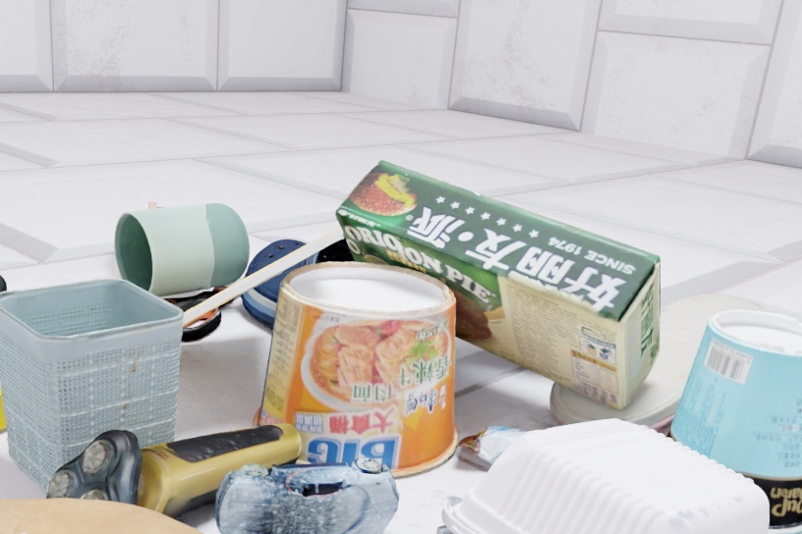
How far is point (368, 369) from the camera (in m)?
0.581
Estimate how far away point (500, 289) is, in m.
0.638
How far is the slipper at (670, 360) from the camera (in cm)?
74.0
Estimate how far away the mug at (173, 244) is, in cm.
86.4
